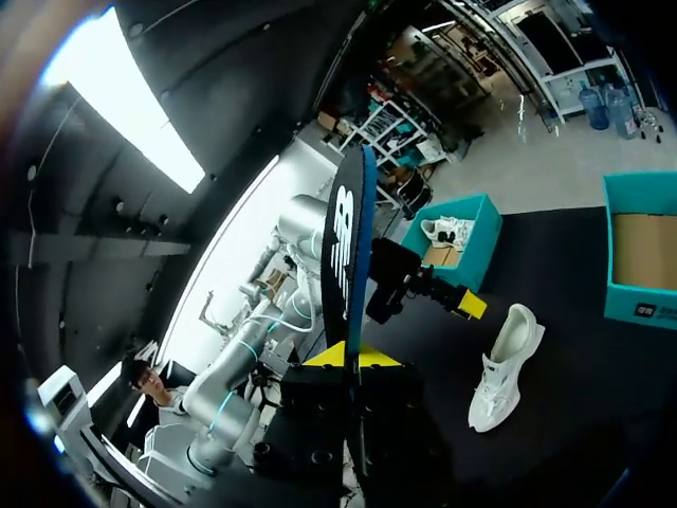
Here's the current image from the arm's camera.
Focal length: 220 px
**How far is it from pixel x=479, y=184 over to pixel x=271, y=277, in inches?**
160.9in

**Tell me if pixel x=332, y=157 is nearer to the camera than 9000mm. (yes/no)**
yes

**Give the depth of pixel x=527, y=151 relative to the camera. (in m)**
1.657m

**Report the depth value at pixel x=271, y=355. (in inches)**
81.5in

